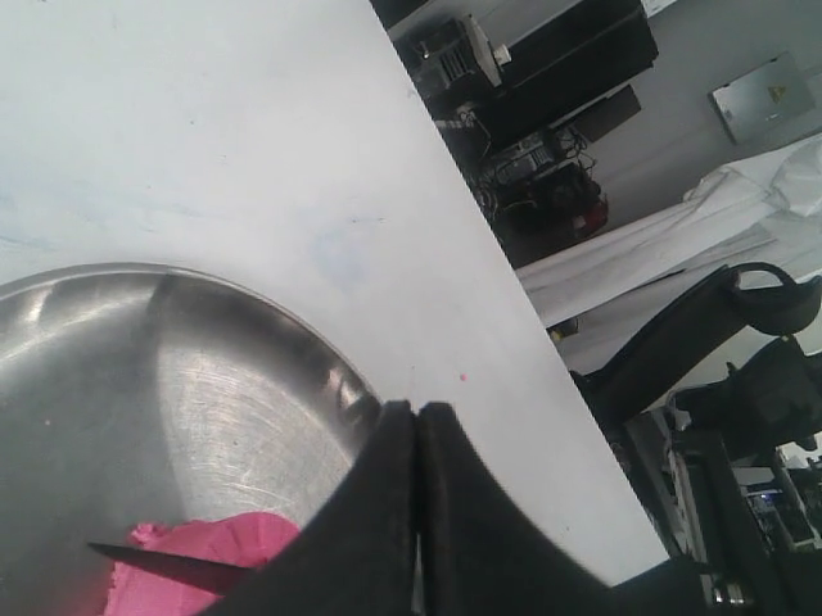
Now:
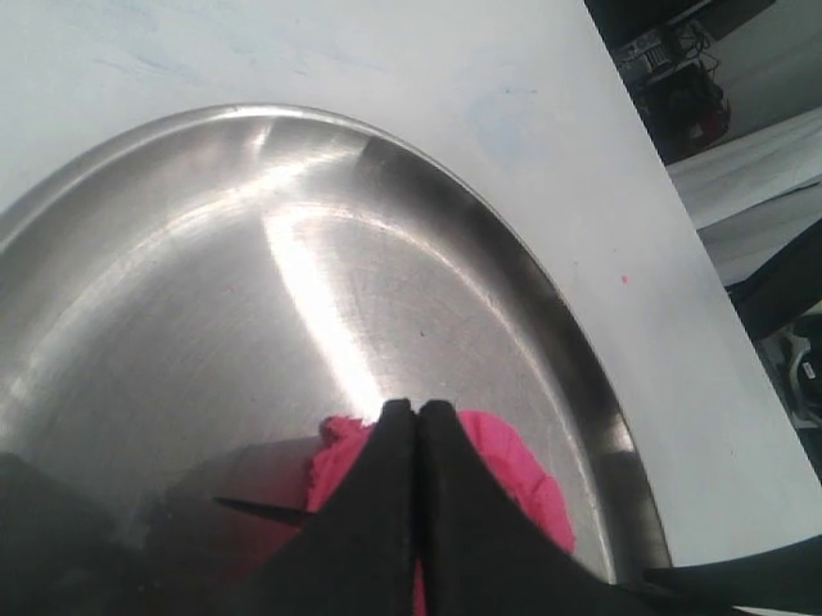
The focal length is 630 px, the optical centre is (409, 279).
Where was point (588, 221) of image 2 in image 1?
[423, 327]
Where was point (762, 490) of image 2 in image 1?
[598, 561]
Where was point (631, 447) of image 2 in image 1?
hidden
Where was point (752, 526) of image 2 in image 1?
hidden
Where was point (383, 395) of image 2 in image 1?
[190, 502]
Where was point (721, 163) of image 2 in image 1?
[597, 253]
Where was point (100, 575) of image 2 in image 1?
out of view
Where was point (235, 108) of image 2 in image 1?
[60, 273]
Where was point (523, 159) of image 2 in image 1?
[356, 279]
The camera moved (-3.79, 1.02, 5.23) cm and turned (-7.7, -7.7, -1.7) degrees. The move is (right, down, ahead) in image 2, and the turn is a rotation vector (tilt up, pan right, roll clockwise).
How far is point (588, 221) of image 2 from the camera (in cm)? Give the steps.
Same point in image 1: (423, 327)
Lens distortion: small
Corrected for the turn = (423, 327) rotated by (7.7, 7.7, 1.7) degrees = (508, 244)
Parallax in x = 508 - 588 = -80 px
Pixels from centre = 508 - 409 = 99 px
Depth = (focal length * move right - pixels from centre * move ahead) / parallax = (630 * (-3.79) - 99 * 5.23) / (-80) = (-2387.7 - 517.77) / (-80) = -2905.47 / (-80) = 36.3 cm
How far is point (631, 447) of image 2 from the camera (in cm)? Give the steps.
Same point in image 1: hidden, so can't triangulate
Depth by eye ≈ 25.9 cm
